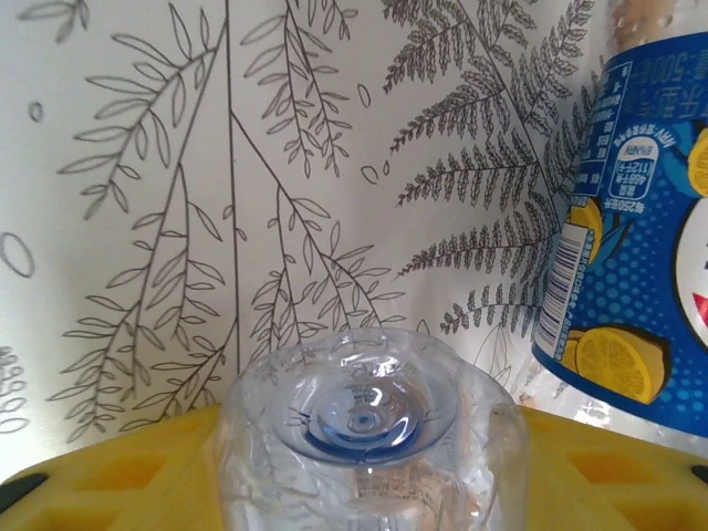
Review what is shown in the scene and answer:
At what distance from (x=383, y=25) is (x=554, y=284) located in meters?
0.076

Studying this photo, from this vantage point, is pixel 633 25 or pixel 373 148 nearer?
pixel 373 148

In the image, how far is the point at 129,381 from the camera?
0.086m

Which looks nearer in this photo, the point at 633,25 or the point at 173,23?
the point at 173,23

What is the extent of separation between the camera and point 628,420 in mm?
93

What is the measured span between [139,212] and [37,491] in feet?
0.151

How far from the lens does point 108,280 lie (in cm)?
8.0

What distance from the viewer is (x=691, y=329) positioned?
84mm

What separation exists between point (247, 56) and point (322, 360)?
0.065 meters

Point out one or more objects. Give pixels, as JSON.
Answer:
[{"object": "clear blue-capped bottle", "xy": [365, 426]}]

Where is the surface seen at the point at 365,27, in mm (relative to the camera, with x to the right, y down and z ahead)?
(2, -50, 89)

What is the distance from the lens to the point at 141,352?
8.6 cm

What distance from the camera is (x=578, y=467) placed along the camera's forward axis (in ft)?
0.223

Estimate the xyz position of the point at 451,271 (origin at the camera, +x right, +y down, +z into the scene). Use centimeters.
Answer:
(2.5, 0.1, 11.6)

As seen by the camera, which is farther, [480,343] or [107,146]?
[480,343]

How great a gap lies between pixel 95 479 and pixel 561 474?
0.232 feet

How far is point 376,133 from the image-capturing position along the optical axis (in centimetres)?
9.6

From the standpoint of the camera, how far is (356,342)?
0.346ft
